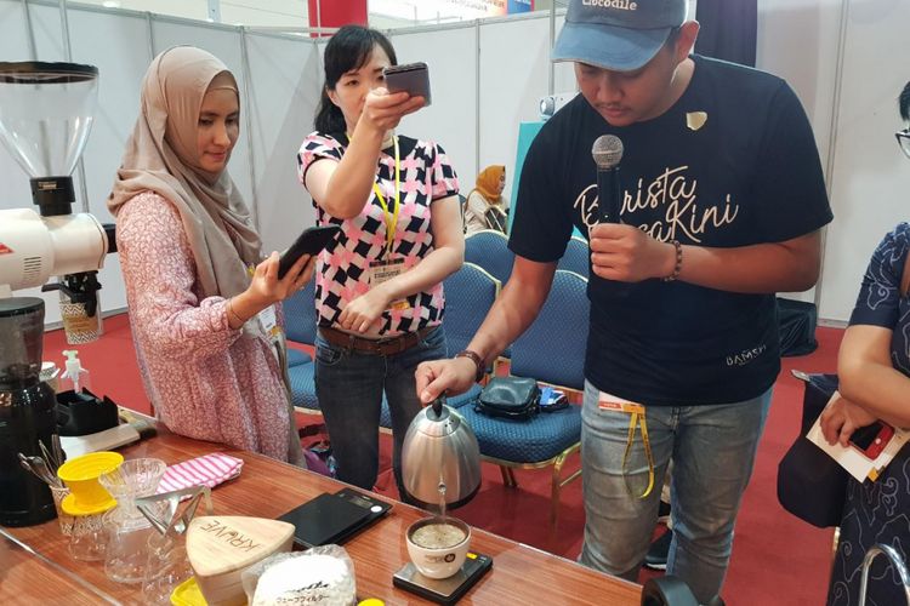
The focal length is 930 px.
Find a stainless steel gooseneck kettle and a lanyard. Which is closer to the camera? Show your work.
Stainless steel gooseneck kettle: at (441, 458), depth ≈ 144.7 cm
Lanyard: at (382, 200), depth ≈ 209.0 cm
Comparison: 144.7 < 209.0
Answer: stainless steel gooseneck kettle
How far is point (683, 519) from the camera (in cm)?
184.8
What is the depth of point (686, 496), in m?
1.824
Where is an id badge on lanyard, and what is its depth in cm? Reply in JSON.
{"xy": [391, 217], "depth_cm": 210.2}
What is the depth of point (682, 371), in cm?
170.7
